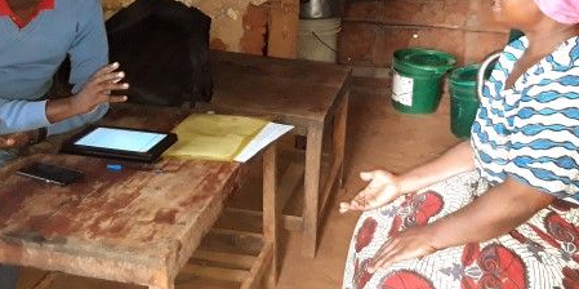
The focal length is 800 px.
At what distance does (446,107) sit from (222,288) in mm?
2866

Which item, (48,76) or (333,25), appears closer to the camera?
(48,76)

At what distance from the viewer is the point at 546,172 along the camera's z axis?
1791 millimetres

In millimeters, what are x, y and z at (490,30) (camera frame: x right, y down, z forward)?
(1406, -800, 5655)

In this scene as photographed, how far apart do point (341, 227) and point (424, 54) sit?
2147 millimetres

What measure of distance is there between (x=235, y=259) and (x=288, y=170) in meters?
0.84

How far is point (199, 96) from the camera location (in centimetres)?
315

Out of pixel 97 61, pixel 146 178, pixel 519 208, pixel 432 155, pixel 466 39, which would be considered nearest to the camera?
pixel 519 208

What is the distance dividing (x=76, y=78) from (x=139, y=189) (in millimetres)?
840

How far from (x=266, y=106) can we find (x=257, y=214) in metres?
0.60

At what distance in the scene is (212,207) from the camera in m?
2.07

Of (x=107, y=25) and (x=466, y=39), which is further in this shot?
(x=466, y=39)

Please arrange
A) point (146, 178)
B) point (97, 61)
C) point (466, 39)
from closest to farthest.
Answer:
1. point (146, 178)
2. point (97, 61)
3. point (466, 39)

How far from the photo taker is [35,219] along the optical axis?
1.91m

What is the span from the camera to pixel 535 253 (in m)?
1.93

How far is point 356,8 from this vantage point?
579 cm

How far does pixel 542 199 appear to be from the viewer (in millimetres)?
1830

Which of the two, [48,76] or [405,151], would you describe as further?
[405,151]

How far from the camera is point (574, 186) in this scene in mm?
1983

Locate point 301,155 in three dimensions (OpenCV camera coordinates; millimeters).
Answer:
(59, 56, 4172)

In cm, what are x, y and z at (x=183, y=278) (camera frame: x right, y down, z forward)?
(-42, 53, 321)

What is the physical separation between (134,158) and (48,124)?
347 millimetres

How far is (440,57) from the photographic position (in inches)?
216
